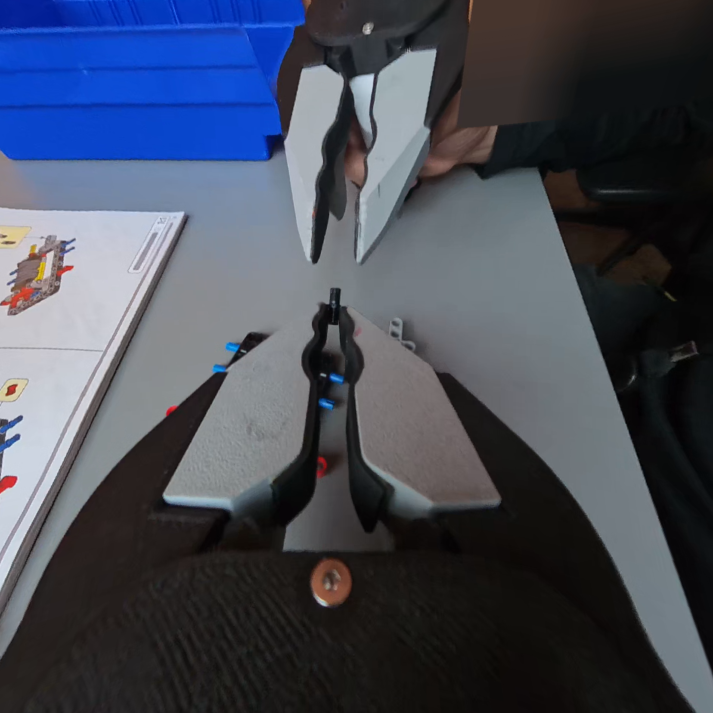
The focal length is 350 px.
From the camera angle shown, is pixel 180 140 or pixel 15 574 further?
pixel 180 140

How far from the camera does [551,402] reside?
0.191 metres

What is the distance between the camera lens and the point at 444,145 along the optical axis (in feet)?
0.747

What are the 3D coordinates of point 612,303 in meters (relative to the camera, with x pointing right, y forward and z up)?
(0.248, 0.353, 0.053)

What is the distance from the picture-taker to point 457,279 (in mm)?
236

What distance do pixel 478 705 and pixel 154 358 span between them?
0.696 ft

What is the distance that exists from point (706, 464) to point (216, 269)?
0.321m

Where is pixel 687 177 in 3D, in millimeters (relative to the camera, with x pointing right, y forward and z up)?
(291, 319, 159)

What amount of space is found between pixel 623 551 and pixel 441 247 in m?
0.194

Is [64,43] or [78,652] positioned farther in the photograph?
[64,43]

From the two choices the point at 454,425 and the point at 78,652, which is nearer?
the point at 78,652

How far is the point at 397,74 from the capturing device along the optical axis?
154 mm

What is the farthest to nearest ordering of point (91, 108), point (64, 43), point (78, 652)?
point (91, 108) > point (64, 43) > point (78, 652)

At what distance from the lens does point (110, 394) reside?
189mm

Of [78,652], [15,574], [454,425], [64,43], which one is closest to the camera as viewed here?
[78,652]

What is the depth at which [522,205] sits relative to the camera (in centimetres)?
27.8

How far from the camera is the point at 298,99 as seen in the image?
16.5 centimetres

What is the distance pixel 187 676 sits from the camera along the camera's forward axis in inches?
1.66

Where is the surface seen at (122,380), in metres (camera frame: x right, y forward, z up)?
(-0.136, 0.193, -0.014)

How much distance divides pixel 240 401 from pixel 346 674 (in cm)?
5.7

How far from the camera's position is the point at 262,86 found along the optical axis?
252mm

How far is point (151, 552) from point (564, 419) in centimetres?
19.0
